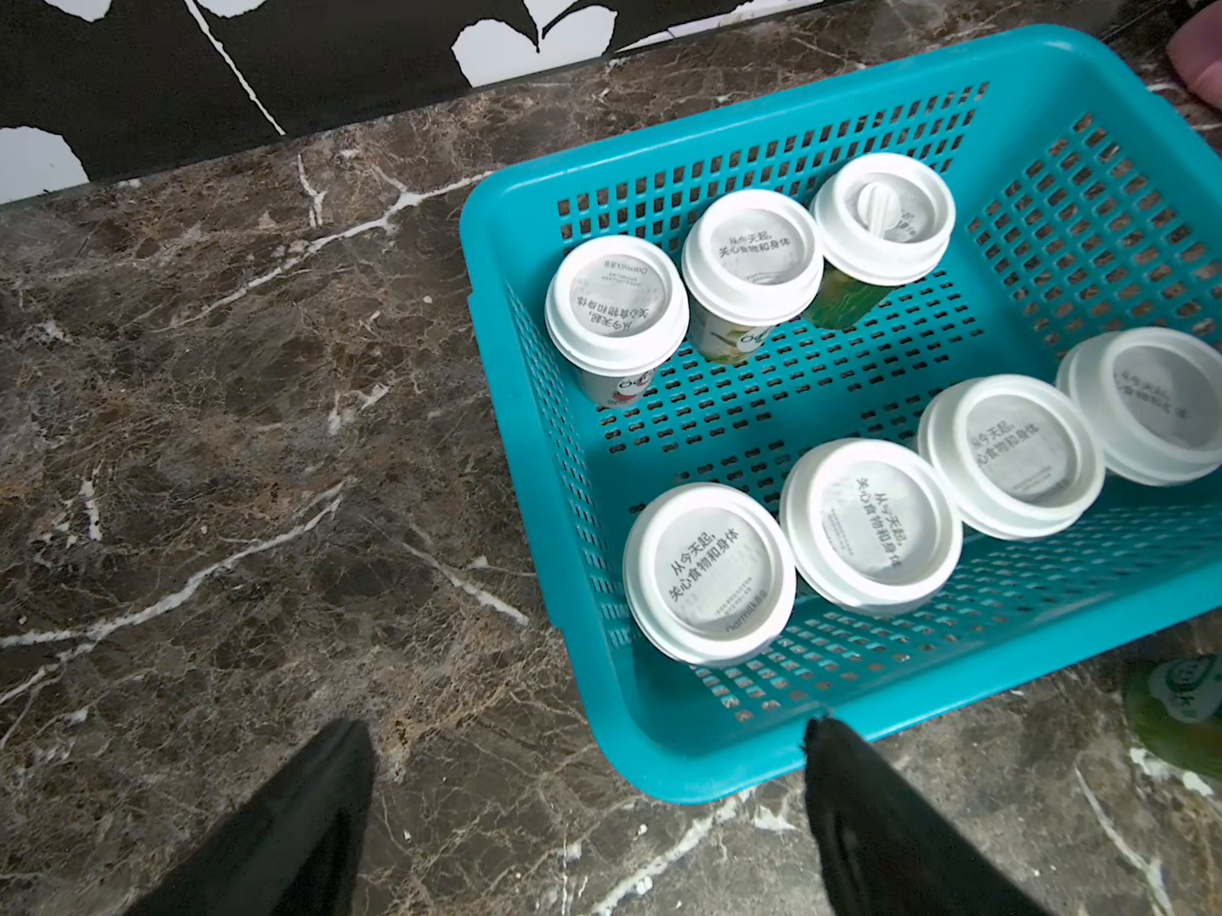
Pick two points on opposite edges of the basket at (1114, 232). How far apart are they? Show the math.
Real span ≈ 27.1 cm
Edges: (841, 77), (1011, 685)
Span in the image = sqrt((1011 - 841)^2 + (685 - 77)^2) = 631 px
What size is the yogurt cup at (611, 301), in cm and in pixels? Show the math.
Real span ≈ 7.2 cm
Edges: (577, 246), (655, 371)
Span in the image = sqrt((655 - 577)^2 + (371 - 246)^2) = 147 px
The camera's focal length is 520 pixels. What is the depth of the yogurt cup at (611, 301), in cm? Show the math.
Distance from the camera = focal length * real span / span in the image = 520 * 7.2 / 147 = 25.5 cm
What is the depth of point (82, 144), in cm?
39.8
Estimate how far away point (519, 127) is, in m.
0.406
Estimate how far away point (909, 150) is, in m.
0.313
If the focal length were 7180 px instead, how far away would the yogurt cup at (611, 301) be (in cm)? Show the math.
Distance from the camera = focal length * real span / span in the image = 7180 * 7.2 / 147 = 351.7 cm
